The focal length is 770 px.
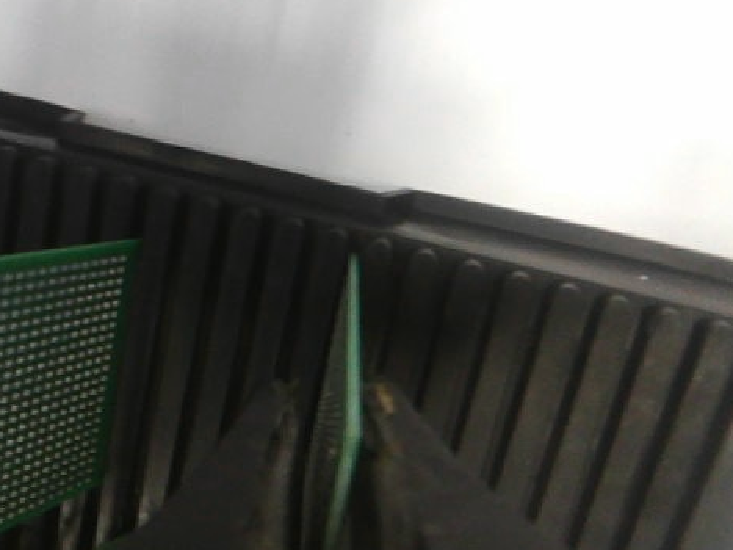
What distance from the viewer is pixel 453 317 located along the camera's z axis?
0.155 metres

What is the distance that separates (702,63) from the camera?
7.04 inches

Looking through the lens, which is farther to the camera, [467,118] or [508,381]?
[467,118]

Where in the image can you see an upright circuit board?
(346, 383)

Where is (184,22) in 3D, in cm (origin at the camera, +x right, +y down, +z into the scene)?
(-4.5, -6.2, 18.6)

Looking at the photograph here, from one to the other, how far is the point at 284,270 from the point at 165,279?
0.085ft

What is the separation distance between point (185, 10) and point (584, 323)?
0.388 feet

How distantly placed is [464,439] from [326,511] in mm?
58

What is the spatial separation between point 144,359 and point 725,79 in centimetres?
14.3

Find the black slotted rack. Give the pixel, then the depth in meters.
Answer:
(569,370), 0.155 meters

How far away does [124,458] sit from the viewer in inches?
6.67

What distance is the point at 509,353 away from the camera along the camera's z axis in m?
0.155

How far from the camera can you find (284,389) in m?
0.112

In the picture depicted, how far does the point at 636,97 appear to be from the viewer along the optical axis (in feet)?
0.593

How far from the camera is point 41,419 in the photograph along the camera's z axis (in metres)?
0.149

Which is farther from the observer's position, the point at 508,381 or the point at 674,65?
the point at 674,65

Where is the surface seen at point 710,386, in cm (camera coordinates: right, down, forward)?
(6.4, 2.1, 15.1)

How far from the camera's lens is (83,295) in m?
0.149
